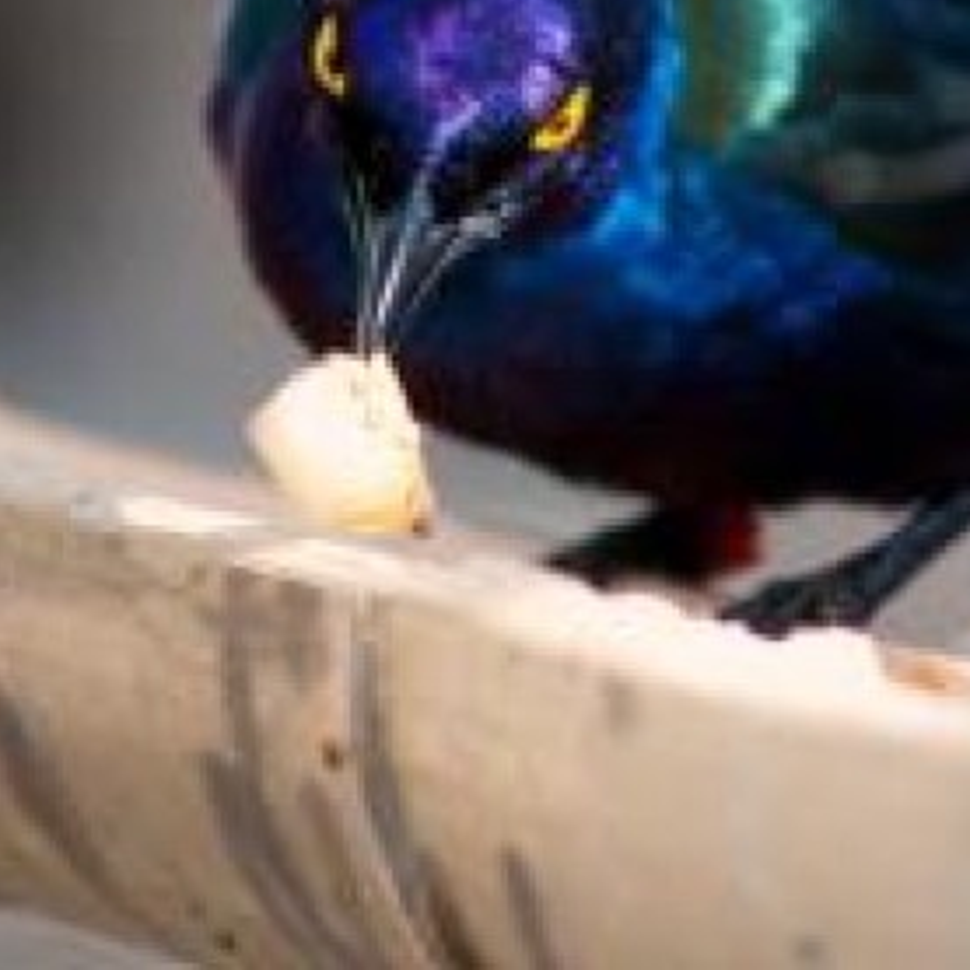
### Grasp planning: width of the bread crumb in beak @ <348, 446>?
Approximately 12 mm.

